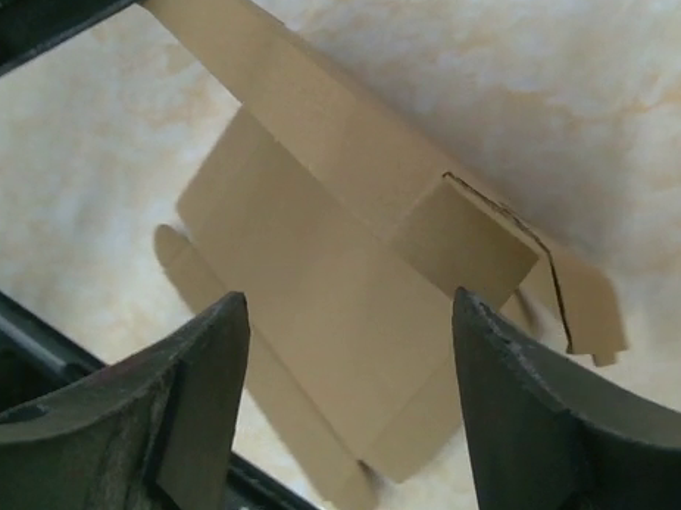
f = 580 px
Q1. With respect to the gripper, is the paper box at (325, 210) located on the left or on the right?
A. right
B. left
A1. B. left

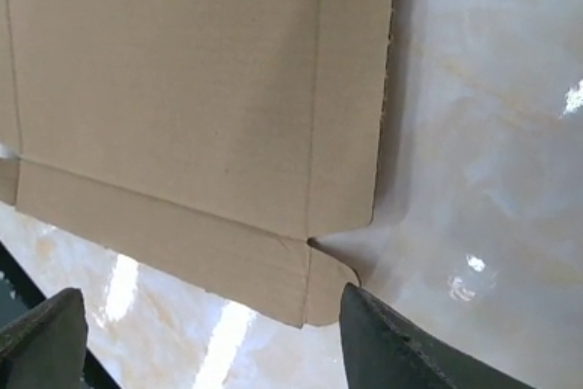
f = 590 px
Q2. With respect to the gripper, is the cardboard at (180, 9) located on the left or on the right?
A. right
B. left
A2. B. left

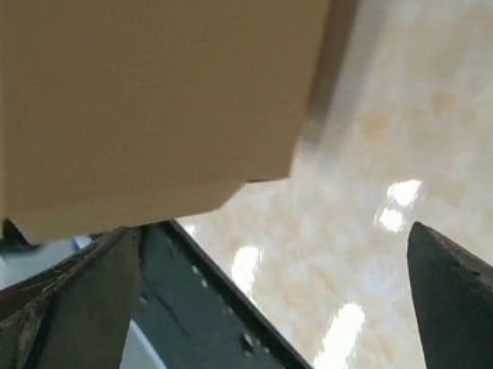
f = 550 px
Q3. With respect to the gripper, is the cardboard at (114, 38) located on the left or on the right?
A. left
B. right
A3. A. left

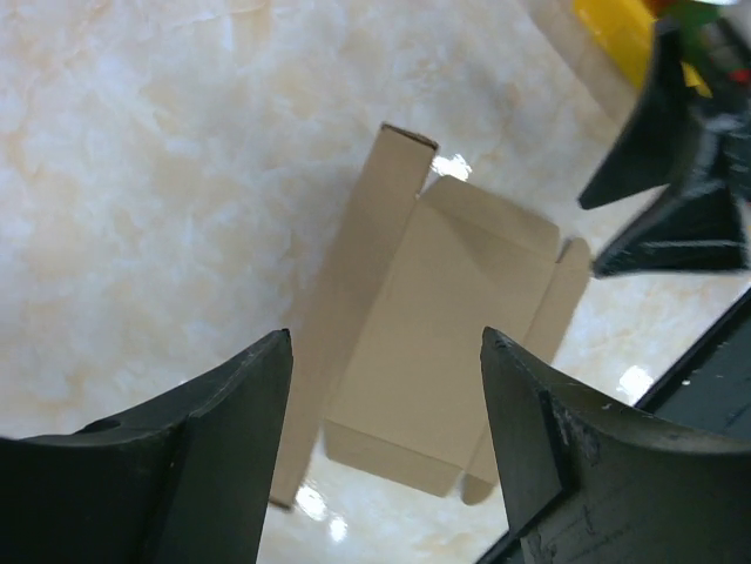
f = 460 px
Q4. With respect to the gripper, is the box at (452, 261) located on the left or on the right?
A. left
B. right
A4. B. right

